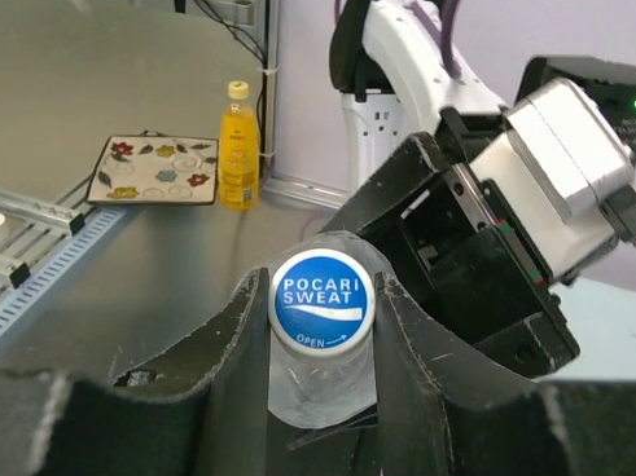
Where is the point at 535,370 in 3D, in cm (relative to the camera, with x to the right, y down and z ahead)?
(8.2, 5.0, 18.8)

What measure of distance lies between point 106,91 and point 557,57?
96.1 cm

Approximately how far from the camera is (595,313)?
2.548ft

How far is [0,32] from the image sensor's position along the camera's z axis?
122.5 centimetres

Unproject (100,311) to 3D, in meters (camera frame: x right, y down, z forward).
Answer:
(-0.298, 0.100, 0.702)

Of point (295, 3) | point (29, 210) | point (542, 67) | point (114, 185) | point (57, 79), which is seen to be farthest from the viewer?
point (57, 79)

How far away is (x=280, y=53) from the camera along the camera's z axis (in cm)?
81.7

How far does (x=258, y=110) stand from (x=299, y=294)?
2.636 feet

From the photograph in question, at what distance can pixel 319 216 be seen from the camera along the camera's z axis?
901 millimetres

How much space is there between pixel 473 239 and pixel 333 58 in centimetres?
37.7

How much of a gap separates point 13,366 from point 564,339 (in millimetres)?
642

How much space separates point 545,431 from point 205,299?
728mm

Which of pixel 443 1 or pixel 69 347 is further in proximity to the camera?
pixel 69 347

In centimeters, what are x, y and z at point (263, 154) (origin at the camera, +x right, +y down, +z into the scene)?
(-9.9, -15.3, 92.4)

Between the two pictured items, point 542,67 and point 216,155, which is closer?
point 542,67

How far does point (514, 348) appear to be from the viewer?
7.64 inches

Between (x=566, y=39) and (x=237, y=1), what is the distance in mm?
486

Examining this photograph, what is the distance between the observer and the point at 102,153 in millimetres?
954

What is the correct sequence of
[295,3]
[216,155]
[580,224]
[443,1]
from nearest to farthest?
[580,224], [443,1], [295,3], [216,155]

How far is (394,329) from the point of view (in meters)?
0.101

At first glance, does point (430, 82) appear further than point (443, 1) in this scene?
No

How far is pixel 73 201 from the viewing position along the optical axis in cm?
86.0

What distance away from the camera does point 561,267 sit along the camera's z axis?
19.9 centimetres
